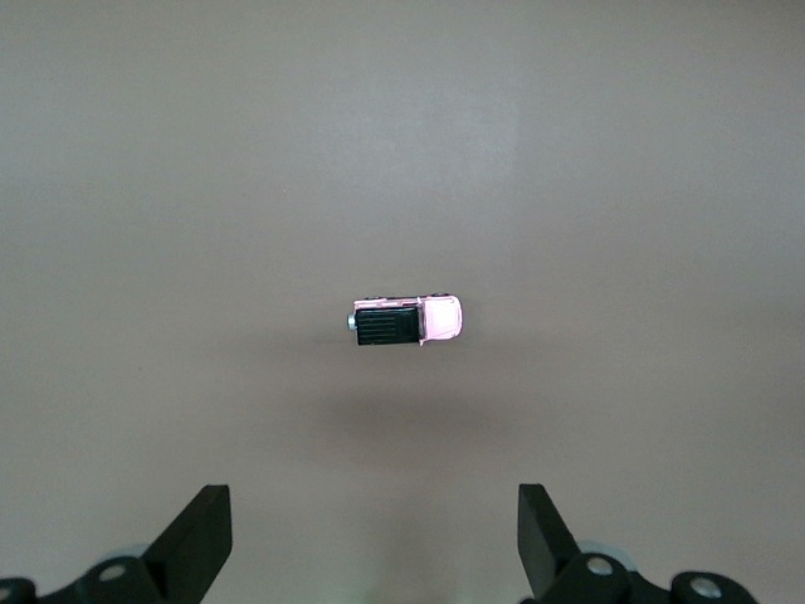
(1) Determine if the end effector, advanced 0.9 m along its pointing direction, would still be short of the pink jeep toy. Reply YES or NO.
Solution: NO
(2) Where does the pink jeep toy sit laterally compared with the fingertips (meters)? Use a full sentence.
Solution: Measured left/right from the fingertips, the pink jeep toy sits 0.026 m to the right.
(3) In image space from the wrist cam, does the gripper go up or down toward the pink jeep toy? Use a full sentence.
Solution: In the wrist camera frame, the gripper points at the pink jeep toy by going up.
